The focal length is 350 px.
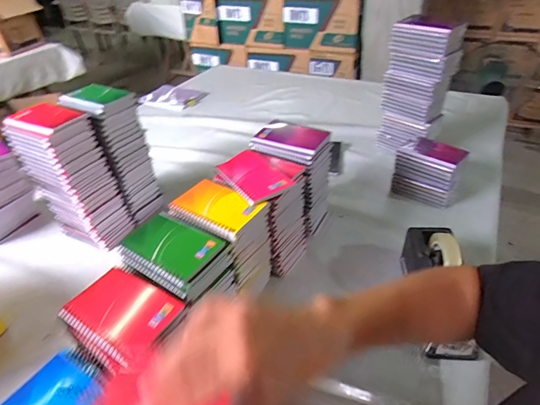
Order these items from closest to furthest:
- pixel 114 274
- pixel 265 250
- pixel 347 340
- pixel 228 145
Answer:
1. pixel 347 340
2. pixel 114 274
3. pixel 265 250
4. pixel 228 145

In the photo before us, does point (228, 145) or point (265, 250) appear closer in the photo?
point (265, 250)

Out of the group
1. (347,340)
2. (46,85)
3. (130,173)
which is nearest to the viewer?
(347,340)

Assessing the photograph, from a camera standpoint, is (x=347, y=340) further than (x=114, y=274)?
No

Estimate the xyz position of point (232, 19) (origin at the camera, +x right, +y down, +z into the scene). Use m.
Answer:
(-0.206, -0.997, 1.922)

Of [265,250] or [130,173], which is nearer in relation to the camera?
[265,250]

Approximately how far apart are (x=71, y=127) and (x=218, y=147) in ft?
1.795

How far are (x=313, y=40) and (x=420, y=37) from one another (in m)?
1.182

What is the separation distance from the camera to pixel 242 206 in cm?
52.4

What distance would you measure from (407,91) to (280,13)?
3.838 feet

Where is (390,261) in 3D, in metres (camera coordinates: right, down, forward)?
(0.240, 0.116, 0.700)

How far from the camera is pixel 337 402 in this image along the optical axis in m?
0.478

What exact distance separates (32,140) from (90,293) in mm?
339

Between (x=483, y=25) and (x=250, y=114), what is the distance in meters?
1.875

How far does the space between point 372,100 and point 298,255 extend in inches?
28.93

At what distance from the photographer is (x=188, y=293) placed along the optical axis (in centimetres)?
43.3

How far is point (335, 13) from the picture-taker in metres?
1.684

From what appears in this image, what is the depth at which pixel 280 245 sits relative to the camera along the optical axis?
60.7cm

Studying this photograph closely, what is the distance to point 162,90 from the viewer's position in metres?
1.431

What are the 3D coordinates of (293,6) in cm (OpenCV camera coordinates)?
(11.9, -97.5, 175.6)

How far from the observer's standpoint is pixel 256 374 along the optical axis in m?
0.225

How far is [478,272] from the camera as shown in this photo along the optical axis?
0.330 m

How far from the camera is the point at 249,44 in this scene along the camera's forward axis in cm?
194.7
